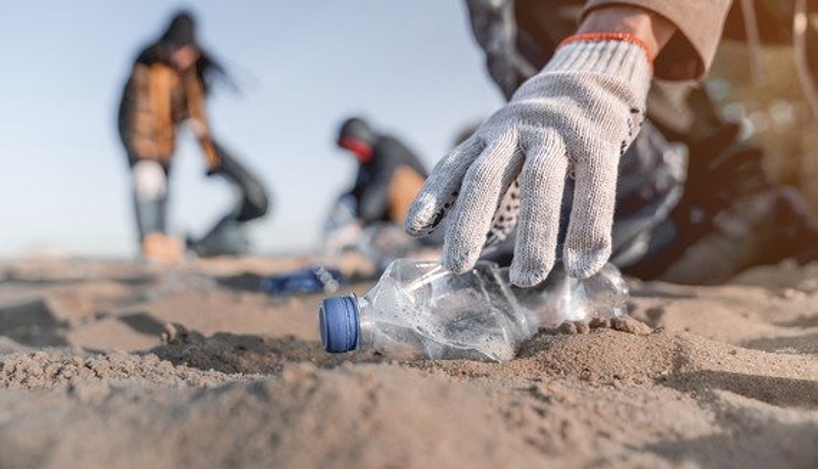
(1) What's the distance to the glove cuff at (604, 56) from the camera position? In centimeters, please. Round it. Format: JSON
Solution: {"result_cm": 62}
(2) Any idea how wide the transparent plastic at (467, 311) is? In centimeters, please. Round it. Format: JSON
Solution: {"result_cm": 5}
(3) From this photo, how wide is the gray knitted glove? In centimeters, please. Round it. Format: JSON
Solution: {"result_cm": 9}
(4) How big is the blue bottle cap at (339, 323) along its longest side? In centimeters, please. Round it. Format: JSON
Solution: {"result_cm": 3}
